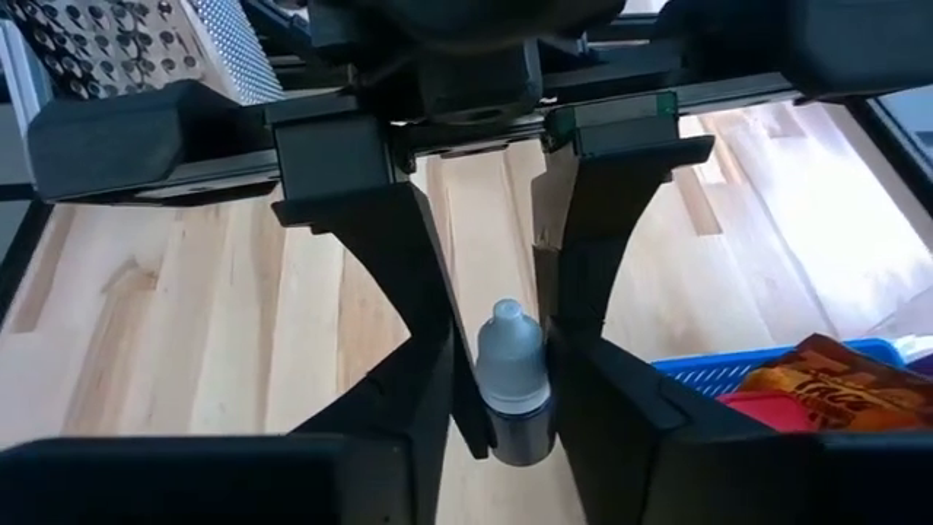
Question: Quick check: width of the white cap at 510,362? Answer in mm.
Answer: about 15 mm

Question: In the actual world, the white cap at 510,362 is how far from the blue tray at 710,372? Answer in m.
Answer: about 0.21 m

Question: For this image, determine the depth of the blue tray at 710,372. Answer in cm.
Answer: about 26 cm

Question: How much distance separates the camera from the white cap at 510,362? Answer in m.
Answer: about 0.10 m

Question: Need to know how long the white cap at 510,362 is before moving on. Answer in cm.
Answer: about 3 cm

